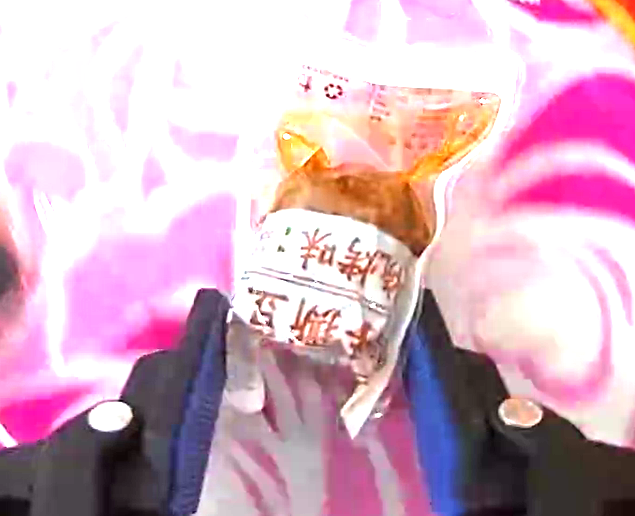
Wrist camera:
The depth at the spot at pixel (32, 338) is 15 centimeters.
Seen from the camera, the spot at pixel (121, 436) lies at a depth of 8 centimeters.
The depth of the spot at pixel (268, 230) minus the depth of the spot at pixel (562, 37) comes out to -4 centimeters.
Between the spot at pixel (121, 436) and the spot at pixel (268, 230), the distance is 5 centimeters.
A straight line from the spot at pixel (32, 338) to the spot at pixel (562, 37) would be 18 centimeters long.
